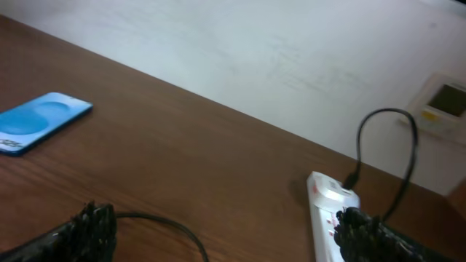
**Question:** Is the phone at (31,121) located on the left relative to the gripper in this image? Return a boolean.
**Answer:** true

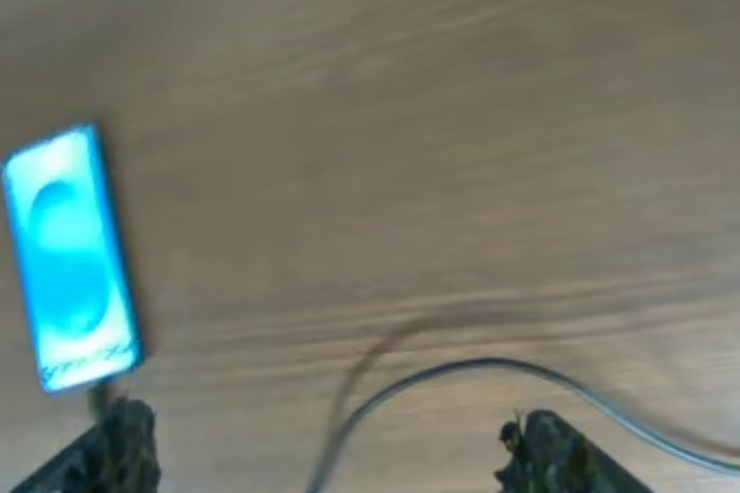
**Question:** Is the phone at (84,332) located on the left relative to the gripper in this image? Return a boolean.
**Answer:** true

